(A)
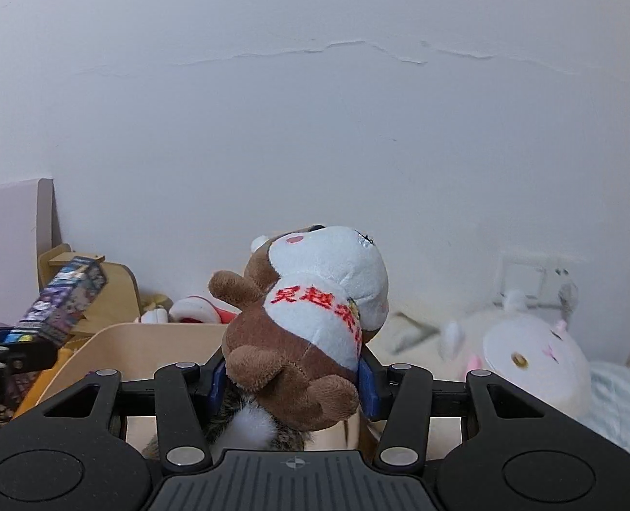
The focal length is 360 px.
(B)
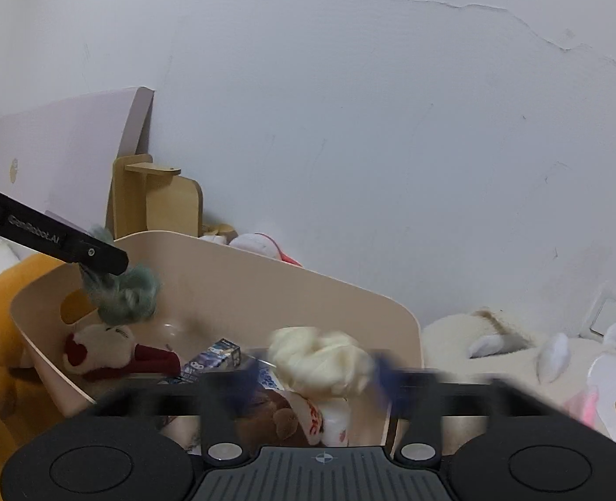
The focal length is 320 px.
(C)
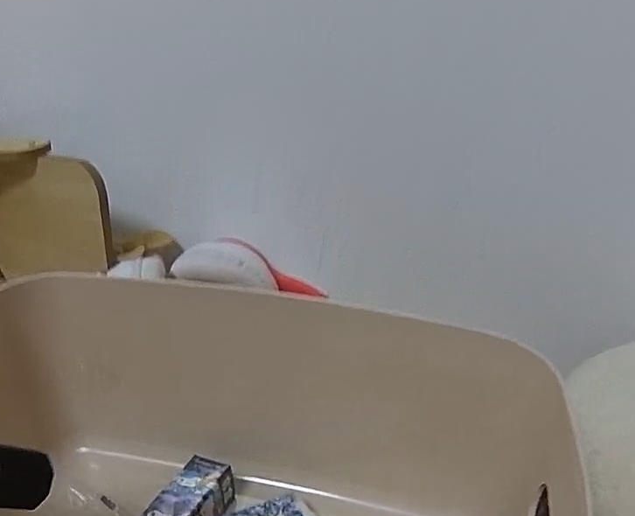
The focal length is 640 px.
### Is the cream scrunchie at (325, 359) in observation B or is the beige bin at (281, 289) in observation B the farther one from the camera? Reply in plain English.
Of the cream scrunchie at (325, 359) in observation B and the beige bin at (281, 289) in observation B, the camera is farther from the beige bin.

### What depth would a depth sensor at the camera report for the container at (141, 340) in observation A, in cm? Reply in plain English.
The camera is separated from the container at (141, 340) in observation A by 40.8 cm.

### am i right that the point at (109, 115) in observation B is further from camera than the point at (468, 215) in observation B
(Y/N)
Y

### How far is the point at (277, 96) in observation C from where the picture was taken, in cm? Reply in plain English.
The point at (277, 96) in observation C lies at roughly 46.9 cm from the camera.

